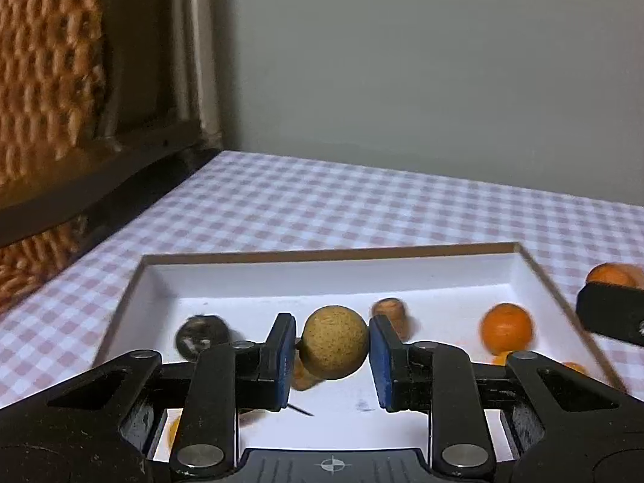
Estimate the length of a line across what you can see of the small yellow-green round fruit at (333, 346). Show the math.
Physical size ≈ 2.5 cm
Edges: (326, 379), (343, 306)
Apparent size = √((343 - 326)² + (379 - 306)²) = 75 px
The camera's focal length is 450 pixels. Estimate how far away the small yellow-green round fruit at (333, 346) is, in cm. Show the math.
Distance from the camera = focal length · physical size / apparent size = 450 · 2.5 / 75 = 15.0 cm
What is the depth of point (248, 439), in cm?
25.3
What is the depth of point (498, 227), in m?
0.495
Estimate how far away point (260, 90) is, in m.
0.720
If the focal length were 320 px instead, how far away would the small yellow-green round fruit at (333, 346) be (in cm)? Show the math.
Distance from the camera = focal length · physical size / apparent size = 320 · 2.5 / 75 = 10.7 cm
